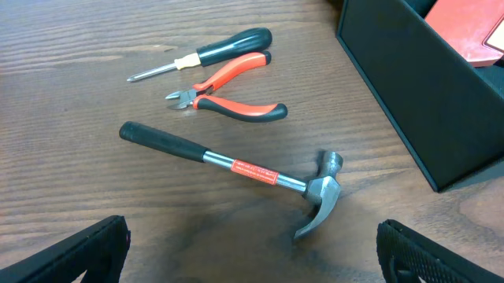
[request] Suppose a depth sensor's output is colored so far things are bright and near things are dark. Which of the hammer at pixel (319, 189) or the screwdriver at pixel (253, 39) shows up darker?
[reply] the hammer
[request] Suppose a leash fixed at the camera lets a toy go as far as the hammer at pixel (319, 189) at most. Could the toy get to the screwdriver at pixel (253, 39)?
[reply] no
[request] If the hammer at pixel (319, 189) is the target, is a leftward correction in the camera view the wrong move?
[reply] yes
